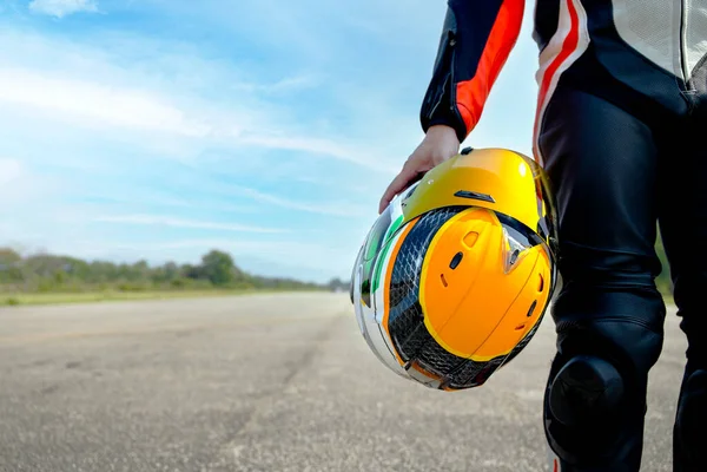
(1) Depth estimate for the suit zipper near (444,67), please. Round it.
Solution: roughly 49 in
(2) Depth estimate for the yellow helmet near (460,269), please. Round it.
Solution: roughly 42 in
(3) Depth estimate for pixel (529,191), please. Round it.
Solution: roughly 44 in
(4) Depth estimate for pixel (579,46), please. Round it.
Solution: roughly 44 in
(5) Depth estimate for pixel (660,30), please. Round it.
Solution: roughly 43 in
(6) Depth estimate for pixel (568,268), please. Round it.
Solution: roughly 43 in
